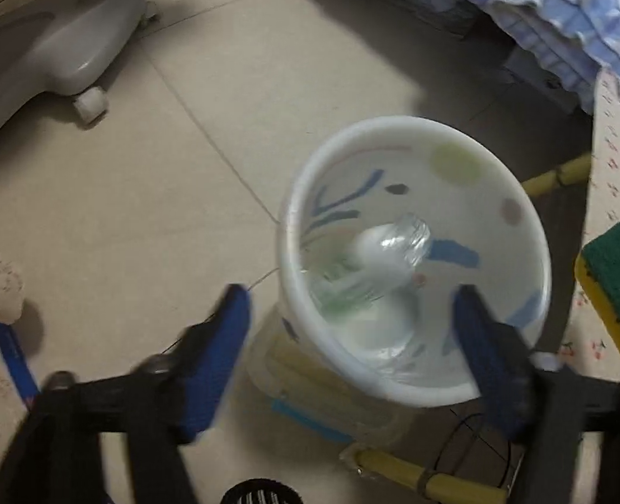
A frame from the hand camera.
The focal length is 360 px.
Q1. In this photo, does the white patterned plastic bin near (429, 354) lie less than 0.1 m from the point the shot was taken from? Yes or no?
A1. No

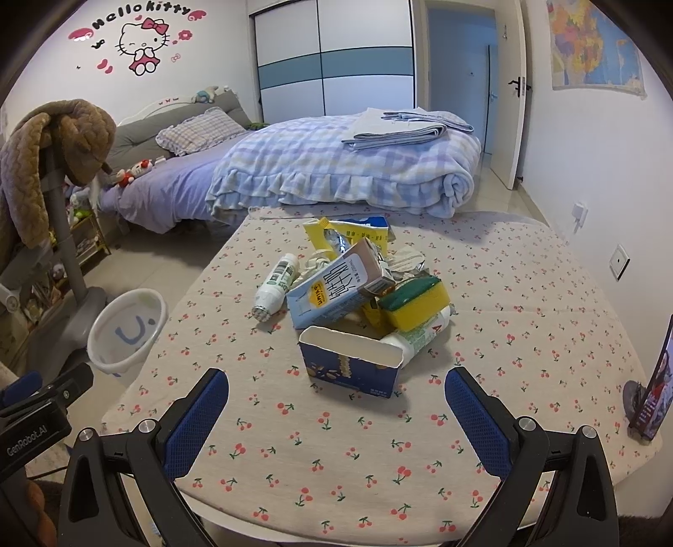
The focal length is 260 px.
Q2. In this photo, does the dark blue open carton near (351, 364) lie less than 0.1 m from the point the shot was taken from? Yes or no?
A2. No

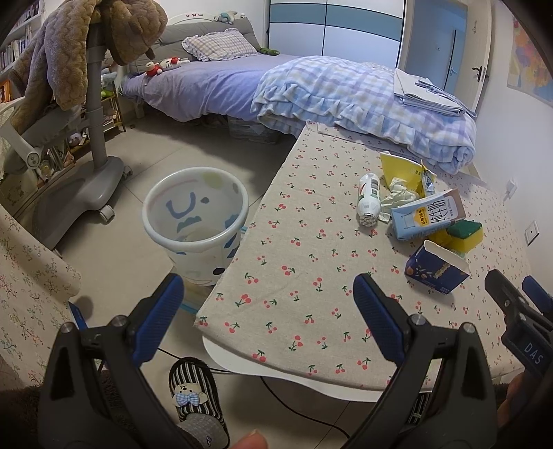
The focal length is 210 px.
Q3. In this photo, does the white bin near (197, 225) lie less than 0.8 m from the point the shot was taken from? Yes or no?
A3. Yes

